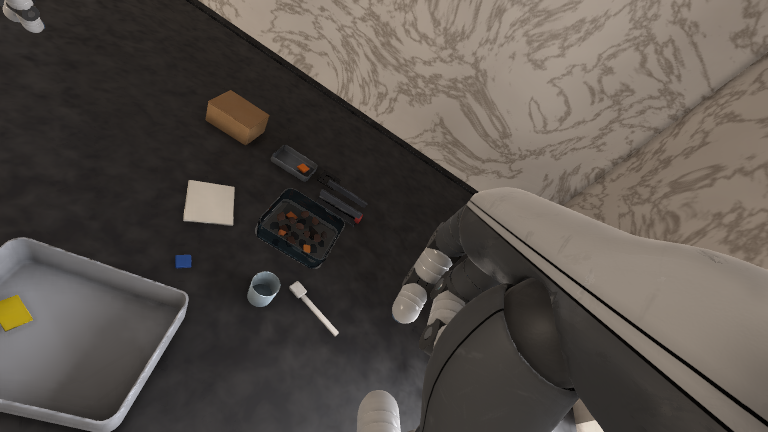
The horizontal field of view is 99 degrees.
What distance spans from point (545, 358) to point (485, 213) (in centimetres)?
6.8

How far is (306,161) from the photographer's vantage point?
1009mm

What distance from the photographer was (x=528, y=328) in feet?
0.298

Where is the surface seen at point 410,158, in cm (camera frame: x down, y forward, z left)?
(-23.7, 135.3, -10.9)

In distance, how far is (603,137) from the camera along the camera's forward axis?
4.313 ft

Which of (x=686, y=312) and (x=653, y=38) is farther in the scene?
(x=653, y=38)

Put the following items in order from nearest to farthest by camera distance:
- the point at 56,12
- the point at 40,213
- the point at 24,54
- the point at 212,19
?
1. the point at 40,213
2. the point at 24,54
3. the point at 56,12
4. the point at 212,19

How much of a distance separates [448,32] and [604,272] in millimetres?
1368

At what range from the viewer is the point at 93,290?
0.554 meters

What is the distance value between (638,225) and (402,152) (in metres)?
0.866

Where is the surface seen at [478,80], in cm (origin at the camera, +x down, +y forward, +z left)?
(-54.0, 131.0, -37.7)

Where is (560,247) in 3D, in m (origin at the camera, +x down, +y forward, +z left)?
(0.009, 0.096, -0.052)

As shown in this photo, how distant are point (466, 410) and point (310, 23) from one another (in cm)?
154.7

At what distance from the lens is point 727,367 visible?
0.057 meters

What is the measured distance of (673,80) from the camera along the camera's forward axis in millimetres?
1145

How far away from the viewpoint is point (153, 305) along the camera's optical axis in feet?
1.913

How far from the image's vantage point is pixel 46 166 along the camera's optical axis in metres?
0.641

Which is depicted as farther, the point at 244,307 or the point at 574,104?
the point at 574,104

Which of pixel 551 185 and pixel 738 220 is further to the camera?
pixel 551 185

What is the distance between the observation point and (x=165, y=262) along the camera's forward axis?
2.105ft

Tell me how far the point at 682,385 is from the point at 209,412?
2.136 feet

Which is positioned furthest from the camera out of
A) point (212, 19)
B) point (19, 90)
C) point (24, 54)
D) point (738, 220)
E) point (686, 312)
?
point (212, 19)

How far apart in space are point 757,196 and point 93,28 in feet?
6.003
